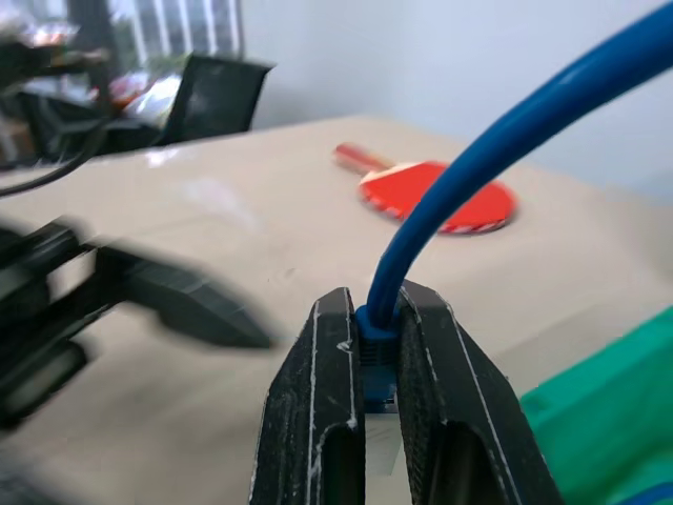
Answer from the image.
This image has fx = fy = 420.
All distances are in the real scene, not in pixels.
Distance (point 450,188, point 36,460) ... 8.7 in
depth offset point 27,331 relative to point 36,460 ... -1.9 in
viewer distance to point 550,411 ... 5.1 in
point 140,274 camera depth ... 6.0 in
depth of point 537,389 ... 5.4 in
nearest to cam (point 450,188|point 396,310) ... Point 450,188
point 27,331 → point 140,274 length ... 1.5 in
